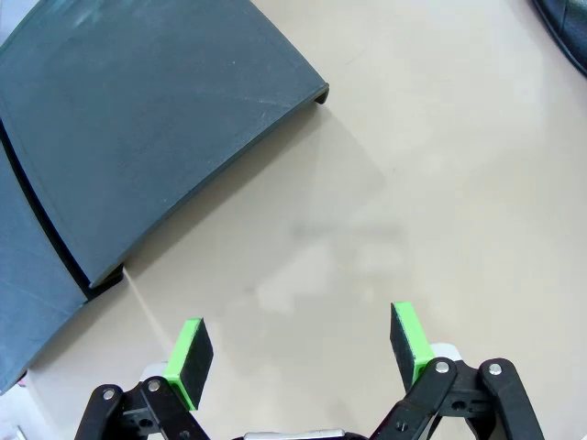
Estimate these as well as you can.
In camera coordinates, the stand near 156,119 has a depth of 19.8cm.
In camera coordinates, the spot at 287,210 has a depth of 25.2cm.
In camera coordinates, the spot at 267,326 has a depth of 24.6cm.
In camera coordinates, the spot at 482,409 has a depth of 8.2cm.
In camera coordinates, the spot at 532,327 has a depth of 21.0cm.
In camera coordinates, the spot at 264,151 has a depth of 25.9cm.
